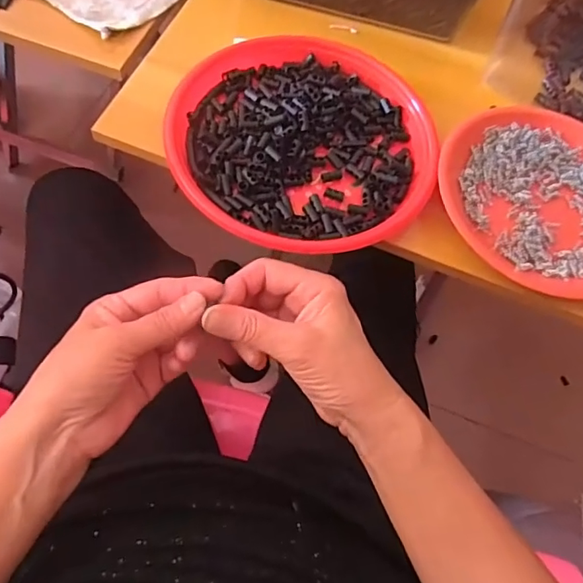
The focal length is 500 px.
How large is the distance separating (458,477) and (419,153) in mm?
290

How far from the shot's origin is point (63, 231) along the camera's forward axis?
53.6 centimetres

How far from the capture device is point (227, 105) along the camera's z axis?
0.467 m

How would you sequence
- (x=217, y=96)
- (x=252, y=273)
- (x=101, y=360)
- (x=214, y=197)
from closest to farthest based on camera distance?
(x=101, y=360) → (x=252, y=273) → (x=214, y=197) → (x=217, y=96)

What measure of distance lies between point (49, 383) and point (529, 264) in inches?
14.97

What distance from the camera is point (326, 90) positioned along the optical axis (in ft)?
1.560

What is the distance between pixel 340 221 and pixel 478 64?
248 millimetres

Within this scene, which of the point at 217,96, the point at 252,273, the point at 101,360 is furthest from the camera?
the point at 217,96

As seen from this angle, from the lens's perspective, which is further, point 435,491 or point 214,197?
point 214,197

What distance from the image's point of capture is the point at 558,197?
18.79 inches

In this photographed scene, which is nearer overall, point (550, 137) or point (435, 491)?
point (435, 491)

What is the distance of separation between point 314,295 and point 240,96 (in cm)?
25.0

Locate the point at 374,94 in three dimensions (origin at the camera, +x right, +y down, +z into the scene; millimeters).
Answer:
(80, -193, 491)

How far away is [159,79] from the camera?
19.22 inches

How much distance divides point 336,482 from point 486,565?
129 mm

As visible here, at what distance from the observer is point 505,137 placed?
48.2 centimetres

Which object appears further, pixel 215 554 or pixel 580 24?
pixel 580 24

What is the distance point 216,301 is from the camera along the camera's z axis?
303 mm

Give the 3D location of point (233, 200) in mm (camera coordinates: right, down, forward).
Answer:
(-50, -78, 426)

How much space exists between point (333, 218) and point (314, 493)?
0.726ft

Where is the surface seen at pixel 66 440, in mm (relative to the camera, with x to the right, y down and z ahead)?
(-123, 81, 271)

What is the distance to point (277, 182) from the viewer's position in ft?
1.434

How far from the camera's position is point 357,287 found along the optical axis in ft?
2.038
